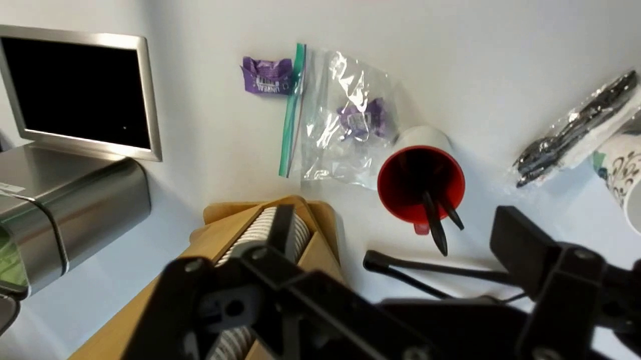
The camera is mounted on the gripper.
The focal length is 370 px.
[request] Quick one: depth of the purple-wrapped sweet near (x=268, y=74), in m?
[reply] The purple-wrapped sweet near (x=268, y=74) sits about 0.474 m away.
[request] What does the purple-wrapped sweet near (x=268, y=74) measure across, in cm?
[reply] It measures about 4.0 cm.
